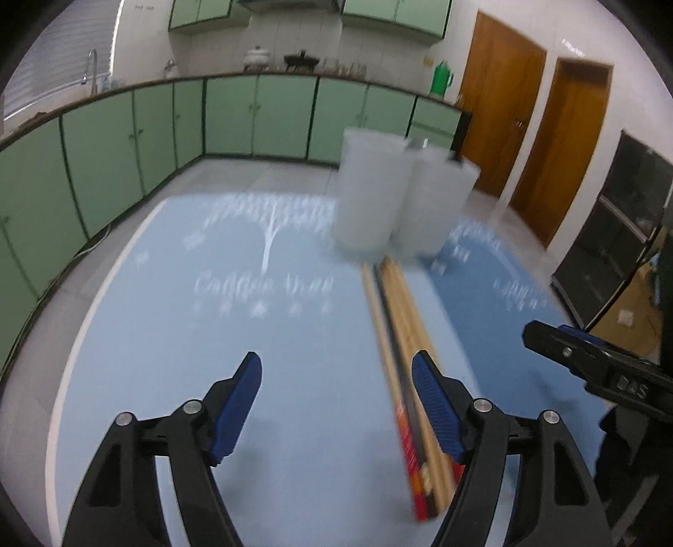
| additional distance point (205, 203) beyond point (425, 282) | 4.7 cm |
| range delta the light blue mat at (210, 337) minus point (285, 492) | 6.7 cm |
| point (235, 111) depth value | 158.8 cm |
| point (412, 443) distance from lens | 14.4 cm |
